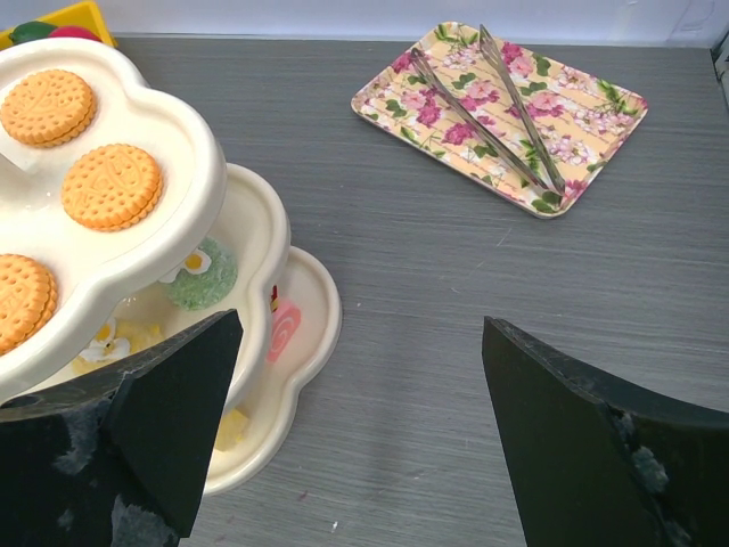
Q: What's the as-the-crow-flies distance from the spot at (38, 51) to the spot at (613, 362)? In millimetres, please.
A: That's roughly 472 mm.
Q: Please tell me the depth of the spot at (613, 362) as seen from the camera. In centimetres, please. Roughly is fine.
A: Its depth is about 39 cm.
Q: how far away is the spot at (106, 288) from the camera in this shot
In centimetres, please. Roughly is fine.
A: It's 19 cm away.
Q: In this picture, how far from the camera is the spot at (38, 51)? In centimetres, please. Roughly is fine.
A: The camera is 25 cm from the spot at (38, 51).
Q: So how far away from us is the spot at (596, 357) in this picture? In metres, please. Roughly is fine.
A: The spot at (596, 357) sits about 0.39 m away.
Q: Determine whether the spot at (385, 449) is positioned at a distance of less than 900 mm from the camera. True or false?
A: True.
